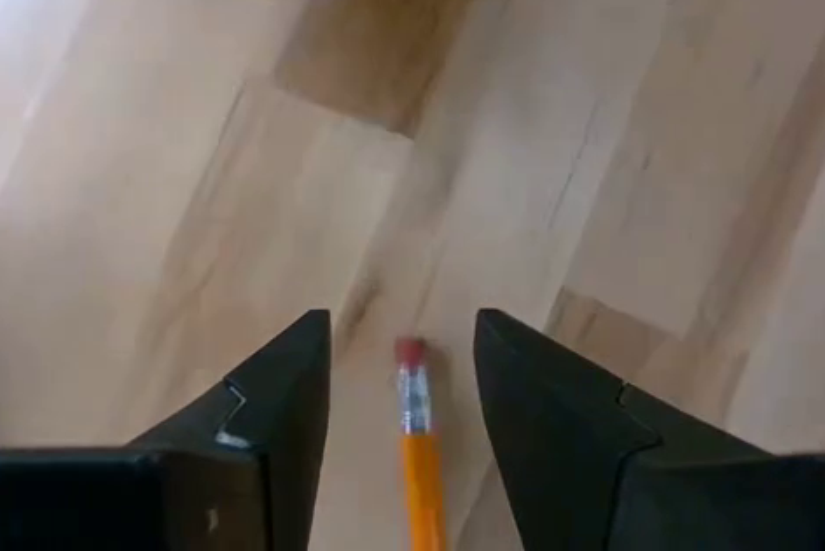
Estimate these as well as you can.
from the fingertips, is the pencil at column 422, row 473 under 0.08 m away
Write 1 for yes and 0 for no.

1

